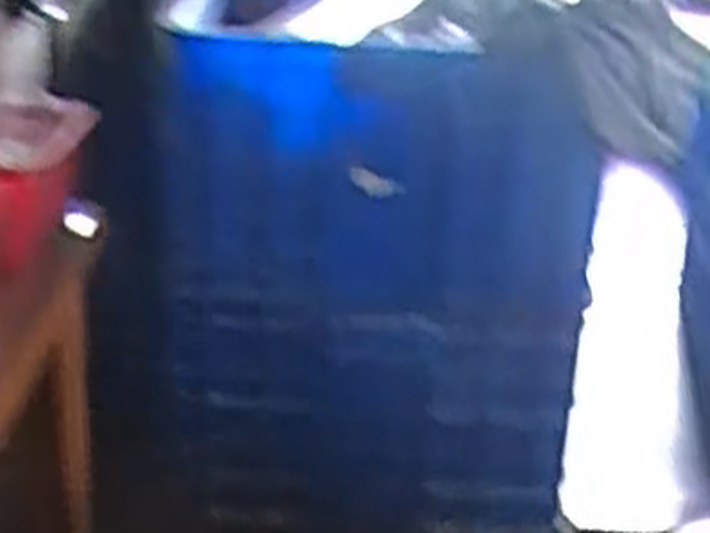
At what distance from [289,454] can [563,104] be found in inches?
17.48

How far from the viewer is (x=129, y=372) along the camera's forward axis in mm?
1297

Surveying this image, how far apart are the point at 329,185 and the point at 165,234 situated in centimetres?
16.5

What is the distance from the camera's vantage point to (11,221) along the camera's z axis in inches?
39.19

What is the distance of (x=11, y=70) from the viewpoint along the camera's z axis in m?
1.27

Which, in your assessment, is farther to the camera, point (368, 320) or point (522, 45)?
point (368, 320)

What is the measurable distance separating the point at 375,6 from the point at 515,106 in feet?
1.24

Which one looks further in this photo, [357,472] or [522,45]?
[357,472]

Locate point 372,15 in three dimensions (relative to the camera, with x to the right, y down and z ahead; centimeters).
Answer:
(1.9, -29.0, 153.4)

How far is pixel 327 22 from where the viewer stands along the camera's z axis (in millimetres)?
1465

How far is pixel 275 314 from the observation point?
123.2 centimetres

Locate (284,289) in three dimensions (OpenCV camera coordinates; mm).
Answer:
(-66, 22, 1222)

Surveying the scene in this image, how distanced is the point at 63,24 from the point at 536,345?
0.54 metres

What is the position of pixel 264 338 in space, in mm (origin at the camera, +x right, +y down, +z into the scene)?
(-84, 67, 1223)

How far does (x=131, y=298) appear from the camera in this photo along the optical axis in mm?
1278

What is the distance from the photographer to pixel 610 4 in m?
1.10

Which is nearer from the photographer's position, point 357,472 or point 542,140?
point 542,140

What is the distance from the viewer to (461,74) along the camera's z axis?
1173 millimetres

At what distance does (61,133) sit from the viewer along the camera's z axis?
121.1cm

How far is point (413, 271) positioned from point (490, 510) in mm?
267

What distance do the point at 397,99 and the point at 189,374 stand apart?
1.091 ft
